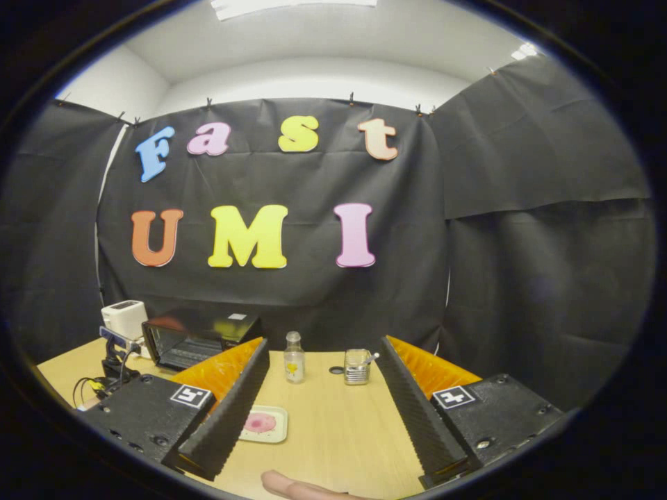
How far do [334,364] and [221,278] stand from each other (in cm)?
59.1

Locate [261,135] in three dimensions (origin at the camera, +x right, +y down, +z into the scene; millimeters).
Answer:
(-331, -616, 889)

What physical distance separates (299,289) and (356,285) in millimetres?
234

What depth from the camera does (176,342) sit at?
58.5 centimetres

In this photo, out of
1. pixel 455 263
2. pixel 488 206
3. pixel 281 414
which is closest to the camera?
pixel 281 414

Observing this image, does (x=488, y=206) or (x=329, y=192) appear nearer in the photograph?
(x=488, y=206)

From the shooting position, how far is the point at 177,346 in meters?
0.576

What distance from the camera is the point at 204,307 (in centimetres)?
80.8

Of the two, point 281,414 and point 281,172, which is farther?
point 281,172

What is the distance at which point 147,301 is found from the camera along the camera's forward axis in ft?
2.395

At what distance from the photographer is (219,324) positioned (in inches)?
22.91

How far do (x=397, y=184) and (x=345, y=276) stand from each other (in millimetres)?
500

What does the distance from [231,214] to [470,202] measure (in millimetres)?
966

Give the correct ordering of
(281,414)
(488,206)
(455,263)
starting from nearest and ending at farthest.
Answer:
(281,414)
(488,206)
(455,263)

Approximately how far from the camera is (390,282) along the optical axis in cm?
90.5

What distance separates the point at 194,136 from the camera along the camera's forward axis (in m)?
0.796

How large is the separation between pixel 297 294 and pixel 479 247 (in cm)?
73.7

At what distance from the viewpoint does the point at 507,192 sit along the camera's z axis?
53.2 cm

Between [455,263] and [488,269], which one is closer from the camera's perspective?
[488,269]

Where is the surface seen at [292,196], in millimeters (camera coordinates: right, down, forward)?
(-169, -254, 894)

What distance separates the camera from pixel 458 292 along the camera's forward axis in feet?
2.626

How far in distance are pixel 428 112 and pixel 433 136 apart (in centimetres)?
26.3

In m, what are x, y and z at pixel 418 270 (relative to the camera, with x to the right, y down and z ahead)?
(0.365, 0.098, 0.906)
